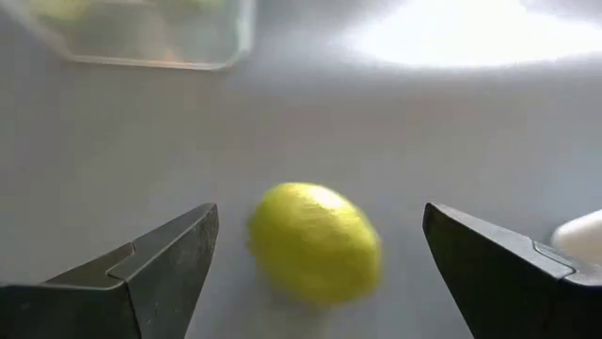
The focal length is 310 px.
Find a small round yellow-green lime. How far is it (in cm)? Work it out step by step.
Pixel: (315, 242)
Edge pixels: (314, 184), (314, 302)
Span in pixels = 302 − 184 = 118 px
Actual span ≈ 5.0 cm
Depth = focal length × actual span / span in pixels = 310 × 5.0 / 118 = 13.1 cm
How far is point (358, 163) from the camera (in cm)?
18.3
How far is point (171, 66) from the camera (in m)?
0.204
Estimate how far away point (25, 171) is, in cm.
17.3
